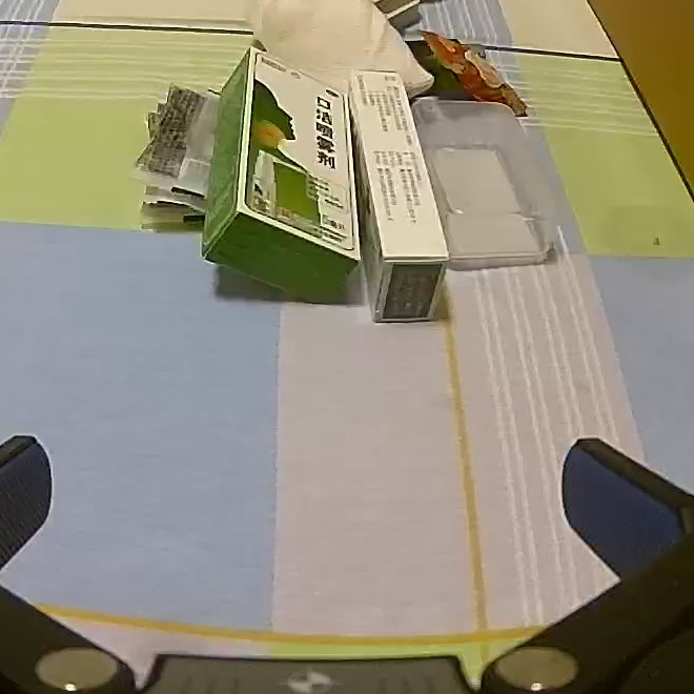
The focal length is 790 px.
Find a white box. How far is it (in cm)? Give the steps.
Pixel: (399, 197)
Opposite edges: (360, 199), (434, 192)
Span in the image = √((434 − 360)² + (199 − 192)²) = 74 px
True span ≈ 3.0 cm
Distance from the camera = focal length × true span / span in the image = 790 × 3.0 / 74 = 32.0 cm
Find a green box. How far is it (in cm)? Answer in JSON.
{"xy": [288, 176], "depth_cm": 31.4}
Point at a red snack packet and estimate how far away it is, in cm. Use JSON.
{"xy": [472, 70], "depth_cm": 40.4}
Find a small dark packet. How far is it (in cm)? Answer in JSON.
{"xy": [178, 139], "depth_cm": 34.8}
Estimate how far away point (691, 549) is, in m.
0.076
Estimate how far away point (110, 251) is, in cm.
33.3
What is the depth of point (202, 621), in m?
0.232
